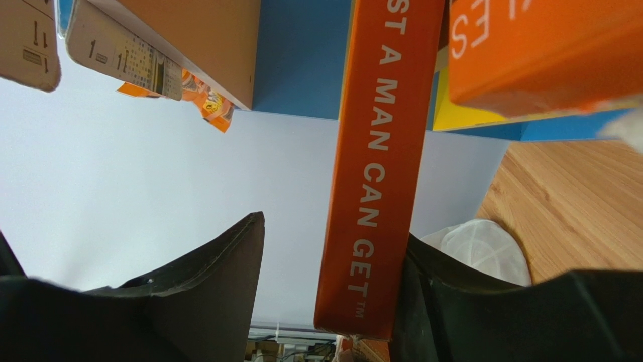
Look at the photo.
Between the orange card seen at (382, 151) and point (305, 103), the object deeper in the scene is point (305, 103).
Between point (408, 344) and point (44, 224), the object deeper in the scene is point (44, 224).
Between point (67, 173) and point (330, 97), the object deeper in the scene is point (67, 173).
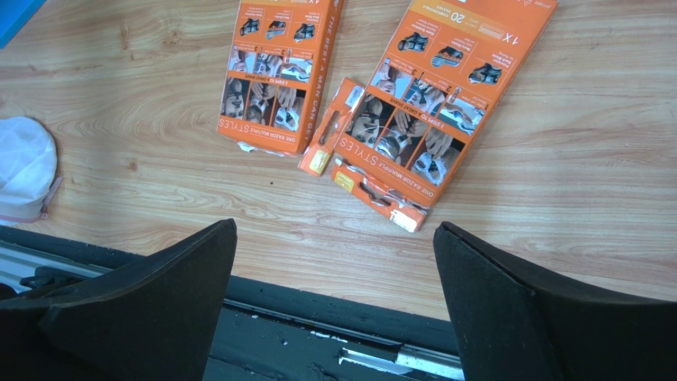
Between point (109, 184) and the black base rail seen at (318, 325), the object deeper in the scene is point (109, 184).
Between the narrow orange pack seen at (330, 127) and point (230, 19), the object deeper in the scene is point (230, 19).
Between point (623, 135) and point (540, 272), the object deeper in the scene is point (623, 135).
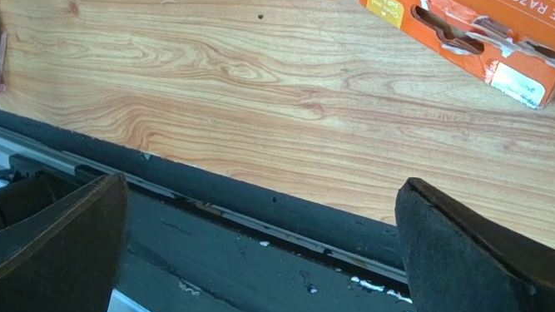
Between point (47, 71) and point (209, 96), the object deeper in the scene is point (47, 71).
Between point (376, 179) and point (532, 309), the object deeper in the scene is point (376, 179).
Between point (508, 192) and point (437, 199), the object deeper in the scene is point (508, 192).
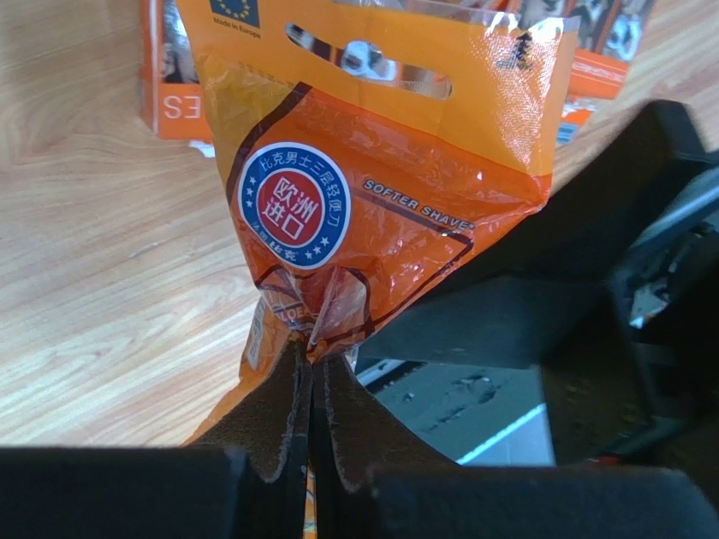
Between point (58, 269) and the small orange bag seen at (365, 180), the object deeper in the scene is point (58, 269).
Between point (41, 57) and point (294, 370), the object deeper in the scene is point (41, 57).
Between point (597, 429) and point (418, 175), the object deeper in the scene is point (597, 429).
